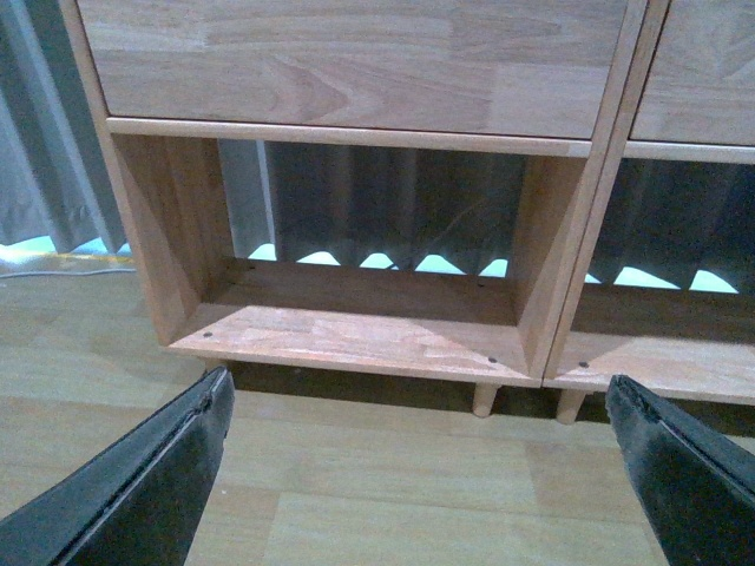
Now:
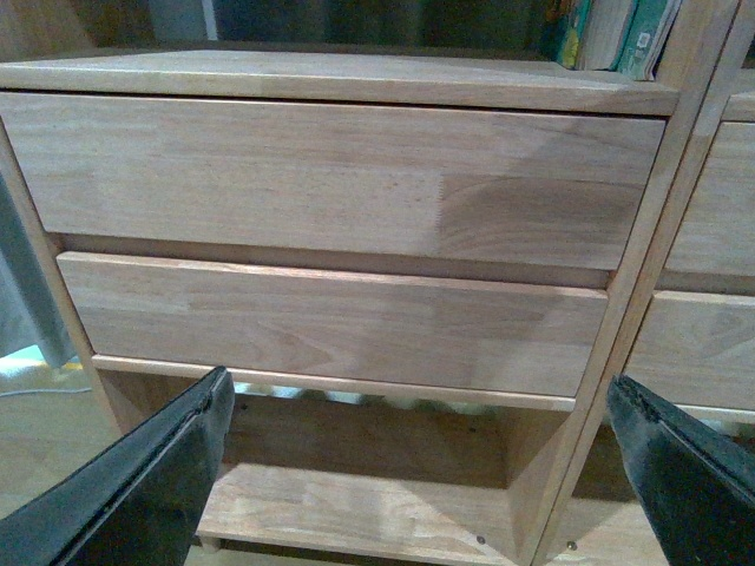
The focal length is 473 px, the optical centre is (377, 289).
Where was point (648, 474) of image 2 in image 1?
on the gripper
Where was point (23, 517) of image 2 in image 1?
on the gripper
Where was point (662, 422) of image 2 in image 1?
on the gripper
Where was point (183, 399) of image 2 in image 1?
on the gripper
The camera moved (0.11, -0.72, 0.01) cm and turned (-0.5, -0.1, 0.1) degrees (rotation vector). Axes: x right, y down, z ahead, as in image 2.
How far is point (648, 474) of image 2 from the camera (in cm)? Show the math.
Same point in image 1: it moves with the camera, so can't triangulate
Depth ≈ 8.8 cm
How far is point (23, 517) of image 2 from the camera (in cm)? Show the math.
Same point in image 1: it moves with the camera, so can't triangulate
Depth ≈ 6.1 cm
